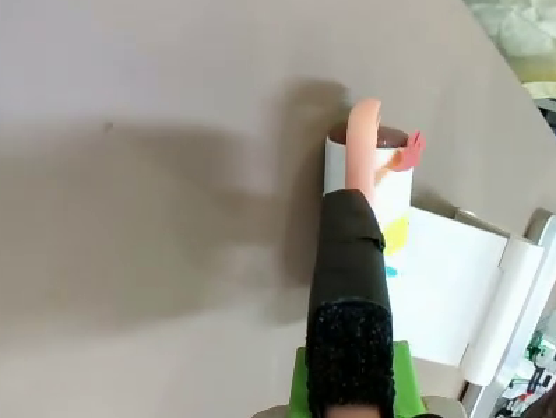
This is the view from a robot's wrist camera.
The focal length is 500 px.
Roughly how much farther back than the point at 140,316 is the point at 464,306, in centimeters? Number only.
13.0

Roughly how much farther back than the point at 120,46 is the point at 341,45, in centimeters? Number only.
7.9

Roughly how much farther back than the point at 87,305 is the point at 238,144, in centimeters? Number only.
3.0

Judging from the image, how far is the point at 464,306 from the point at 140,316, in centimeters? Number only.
22.9

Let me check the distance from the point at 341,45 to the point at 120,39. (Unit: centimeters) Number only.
11.6

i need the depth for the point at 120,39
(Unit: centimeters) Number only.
15.4

